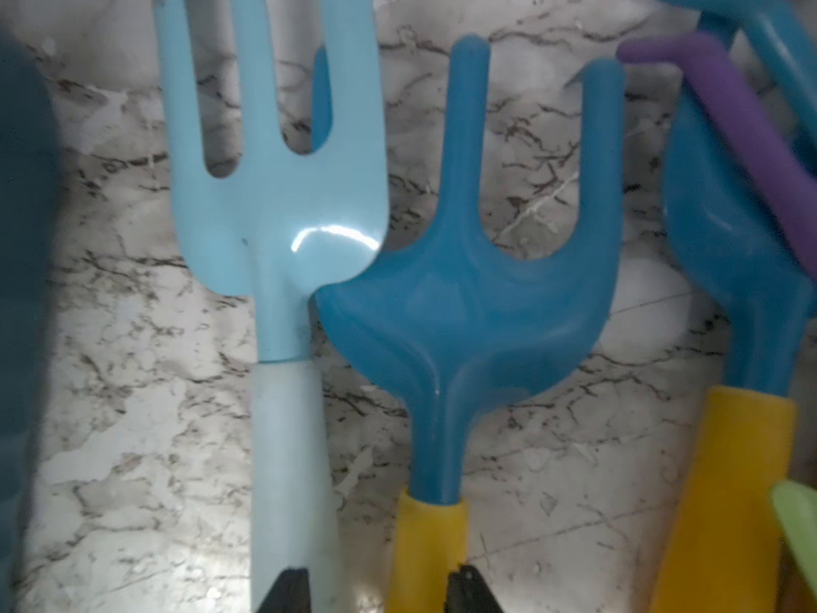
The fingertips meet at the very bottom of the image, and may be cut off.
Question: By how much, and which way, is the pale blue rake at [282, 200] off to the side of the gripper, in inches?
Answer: That's 0.9 inches left.

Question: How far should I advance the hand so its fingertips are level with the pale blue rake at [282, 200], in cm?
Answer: Still 4.8 centimetres.

